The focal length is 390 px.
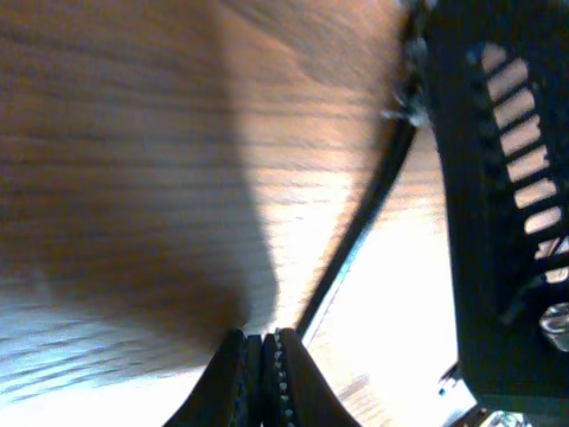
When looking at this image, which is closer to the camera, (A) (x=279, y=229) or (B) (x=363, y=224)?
(A) (x=279, y=229)

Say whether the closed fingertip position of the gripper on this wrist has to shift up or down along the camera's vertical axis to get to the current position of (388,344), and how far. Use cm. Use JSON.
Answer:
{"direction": "down", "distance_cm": 2.3}

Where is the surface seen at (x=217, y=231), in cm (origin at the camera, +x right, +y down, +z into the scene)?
(-1.3, 0.4, 7.3)

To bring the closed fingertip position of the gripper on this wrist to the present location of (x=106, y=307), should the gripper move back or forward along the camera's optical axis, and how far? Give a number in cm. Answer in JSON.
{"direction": "back", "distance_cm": 3.0}

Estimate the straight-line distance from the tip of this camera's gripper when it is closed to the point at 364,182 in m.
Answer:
0.05

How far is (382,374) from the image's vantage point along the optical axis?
18.4cm

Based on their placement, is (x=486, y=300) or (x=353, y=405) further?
(x=353, y=405)

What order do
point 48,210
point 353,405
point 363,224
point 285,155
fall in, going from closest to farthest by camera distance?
1. point 48,210
2. point 285,155
3. point 363,224
4. point 353,405

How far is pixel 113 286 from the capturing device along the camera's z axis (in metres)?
0.06

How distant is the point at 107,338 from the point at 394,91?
0.256ft

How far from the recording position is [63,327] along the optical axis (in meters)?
0.06

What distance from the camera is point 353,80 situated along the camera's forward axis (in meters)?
0.08

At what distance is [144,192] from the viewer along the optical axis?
59 mm

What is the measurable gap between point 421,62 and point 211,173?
0.05 m

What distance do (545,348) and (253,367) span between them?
0.06 metres

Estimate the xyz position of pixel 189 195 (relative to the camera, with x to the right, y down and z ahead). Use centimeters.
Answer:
(-1.6, -0.3, 6.5)

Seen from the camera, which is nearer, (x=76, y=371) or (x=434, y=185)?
(x=76, y=371)

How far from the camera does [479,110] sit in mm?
66

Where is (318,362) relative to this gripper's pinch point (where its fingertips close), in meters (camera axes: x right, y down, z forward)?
(0.019, 0.017, 0.038)

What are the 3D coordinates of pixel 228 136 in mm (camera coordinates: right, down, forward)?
(-10, -13, 64)

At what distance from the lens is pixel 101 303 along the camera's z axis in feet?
0.21

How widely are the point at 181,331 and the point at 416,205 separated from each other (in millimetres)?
80

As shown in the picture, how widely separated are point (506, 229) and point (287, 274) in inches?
1.89

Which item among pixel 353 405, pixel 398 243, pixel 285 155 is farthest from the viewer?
pixel 353 405

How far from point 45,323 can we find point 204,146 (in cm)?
3.8

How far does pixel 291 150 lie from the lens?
0.07 meters

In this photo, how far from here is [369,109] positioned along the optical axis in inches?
3.34
